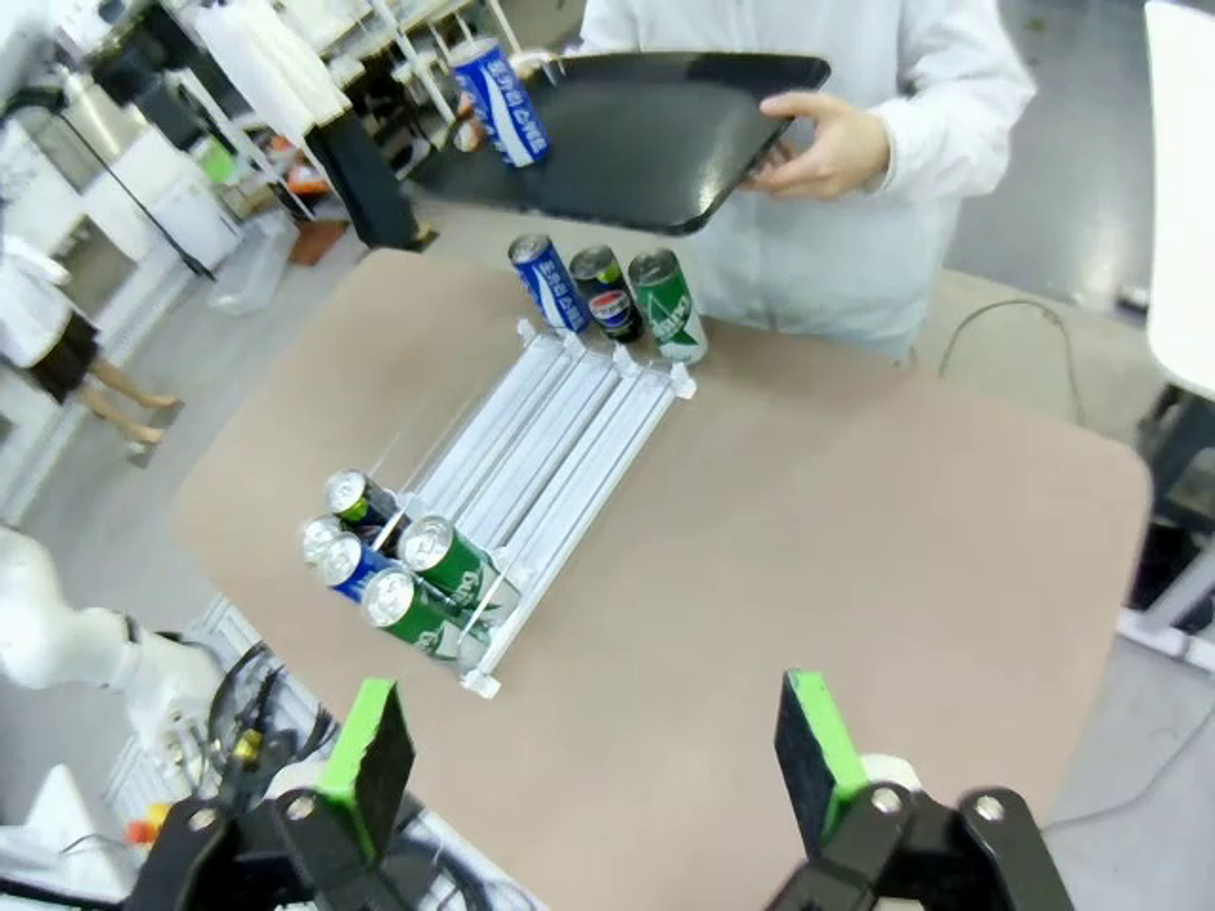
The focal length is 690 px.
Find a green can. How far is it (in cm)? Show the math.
Pixel: (665, 298)
Edge pixels: (643, 318), (691, 299)
Size in the image = √((691 - 643)² + (318 - 299)²) = 52 px
Physical size ≈ 5.1 cm
Depth = focal length · physical size / size in the image = 690 · 5.1 / 52 = 67.7 cm
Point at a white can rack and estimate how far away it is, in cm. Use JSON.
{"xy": [524, 475], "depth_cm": 72.9}
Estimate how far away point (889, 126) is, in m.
0.467
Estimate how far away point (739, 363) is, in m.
0.713
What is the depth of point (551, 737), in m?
0.577
